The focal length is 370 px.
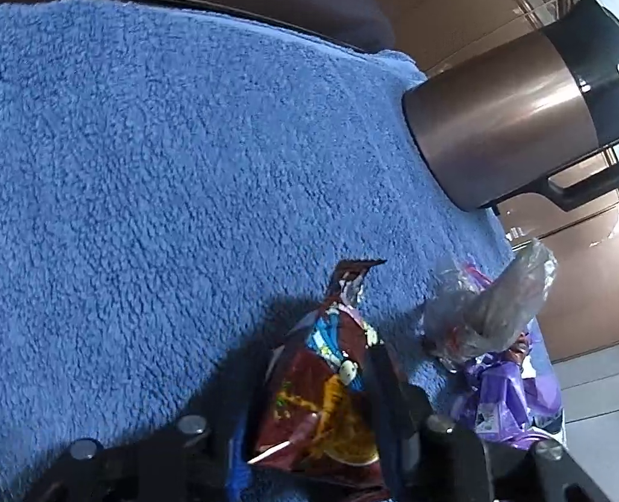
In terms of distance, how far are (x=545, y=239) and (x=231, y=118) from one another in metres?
1.158

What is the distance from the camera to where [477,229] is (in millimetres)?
357

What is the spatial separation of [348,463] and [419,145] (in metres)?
0.289

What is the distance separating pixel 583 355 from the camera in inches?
38.80

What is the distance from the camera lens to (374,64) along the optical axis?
33.0 centimetres

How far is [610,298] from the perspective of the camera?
89.4 cm

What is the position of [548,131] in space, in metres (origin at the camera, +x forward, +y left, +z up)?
(0.257, -0.204, 0.104)

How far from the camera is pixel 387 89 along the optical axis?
321 millimetres

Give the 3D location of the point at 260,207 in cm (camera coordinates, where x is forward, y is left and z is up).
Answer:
(15.2, 2.1, 1.8)

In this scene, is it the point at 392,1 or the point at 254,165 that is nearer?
the point at 254,165

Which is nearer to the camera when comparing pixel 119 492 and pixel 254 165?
pixel 119 492

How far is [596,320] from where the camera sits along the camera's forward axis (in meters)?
0.938

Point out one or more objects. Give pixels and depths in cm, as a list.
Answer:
- dark red snack wrapper (322,394): 9.8 cm
- bronze kettle (515,117): 26.5 cm
- blue fleece cloth (81,183): 9.9 cm

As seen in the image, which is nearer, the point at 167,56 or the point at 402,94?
the point at 167,56

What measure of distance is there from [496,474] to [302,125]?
0.607 feet

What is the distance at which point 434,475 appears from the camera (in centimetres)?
6.6

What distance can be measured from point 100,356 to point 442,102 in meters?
0.328

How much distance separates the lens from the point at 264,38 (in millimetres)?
206
